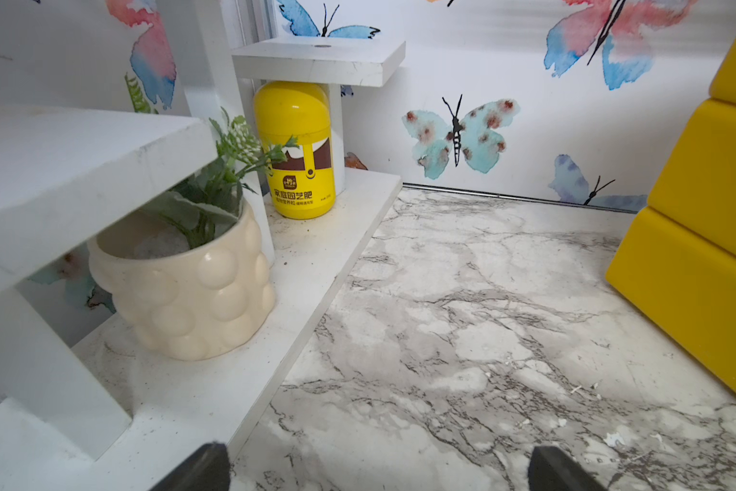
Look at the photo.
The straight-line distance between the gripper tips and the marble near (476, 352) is 17 cm.
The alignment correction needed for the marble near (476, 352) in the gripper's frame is 8 cm right and 7 cm down.
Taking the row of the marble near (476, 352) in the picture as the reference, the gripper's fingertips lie below it.
